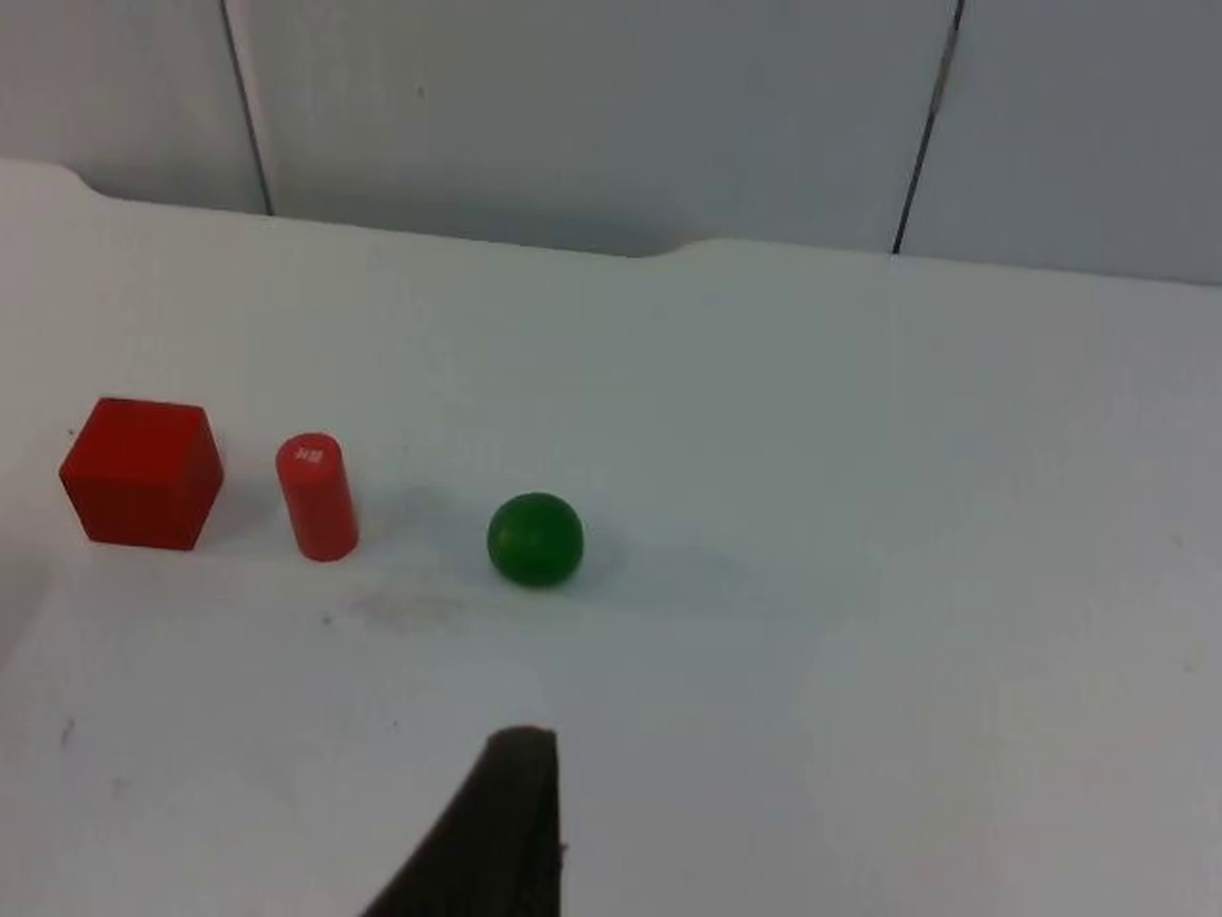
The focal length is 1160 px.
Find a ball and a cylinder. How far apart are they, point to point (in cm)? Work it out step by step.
Ball: pixel (533, 541), depth ≈ 52.4 cm
Cylinder: pixel (319, 497), depth ≈ 51.9 cm
Offset across the image ≈ 9.7 cm
Depth offset = 52.4 - 51.9 = 0.5 cm
Distance = √(offset across the image² + depth offset²) = √(9.7² + 0.5²) = 9.7 cm
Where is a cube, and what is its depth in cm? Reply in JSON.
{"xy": [142, 472], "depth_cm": 52.1}
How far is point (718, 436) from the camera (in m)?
0.62
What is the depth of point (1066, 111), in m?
0.64
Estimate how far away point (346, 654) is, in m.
0.52
